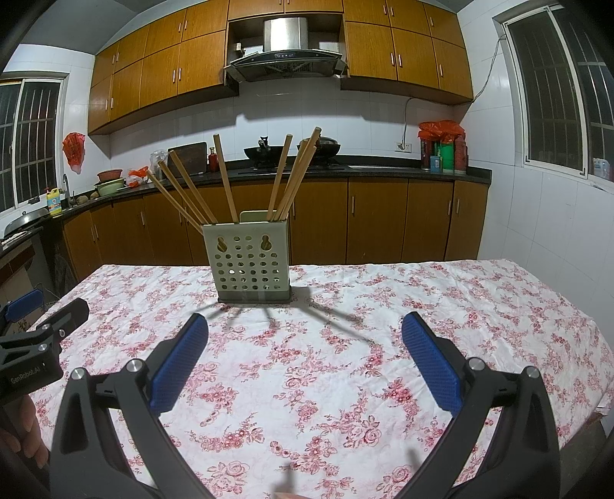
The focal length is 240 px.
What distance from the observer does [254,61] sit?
1.252 metres

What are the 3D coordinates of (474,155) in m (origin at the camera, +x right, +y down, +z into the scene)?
(1.470, -0.828, 1.544)

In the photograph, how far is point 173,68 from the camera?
1254 millimetres

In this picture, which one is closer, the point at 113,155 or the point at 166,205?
the point at 166,205

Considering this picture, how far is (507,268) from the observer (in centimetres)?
46.9

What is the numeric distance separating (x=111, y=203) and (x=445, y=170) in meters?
2.880

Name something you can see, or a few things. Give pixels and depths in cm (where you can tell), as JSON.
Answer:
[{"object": "pale green perforated utensil holder", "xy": [248, 261], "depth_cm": 36.3}, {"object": "floral tablecloth", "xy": [421, 307]}]

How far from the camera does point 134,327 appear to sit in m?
0.306

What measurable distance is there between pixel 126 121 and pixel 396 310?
8.645 ft

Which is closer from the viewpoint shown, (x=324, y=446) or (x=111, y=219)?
(x=324, y=446)

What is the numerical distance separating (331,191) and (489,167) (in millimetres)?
1335

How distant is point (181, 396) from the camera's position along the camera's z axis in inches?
8.13

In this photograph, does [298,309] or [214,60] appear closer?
[298,309]

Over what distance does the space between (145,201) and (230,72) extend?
1.196 meters

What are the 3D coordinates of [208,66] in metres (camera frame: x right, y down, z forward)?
(-0.741, -1.408, 1.279)

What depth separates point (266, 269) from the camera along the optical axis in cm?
37.0

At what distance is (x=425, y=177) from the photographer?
55.84 inches

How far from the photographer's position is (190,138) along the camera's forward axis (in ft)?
6.038
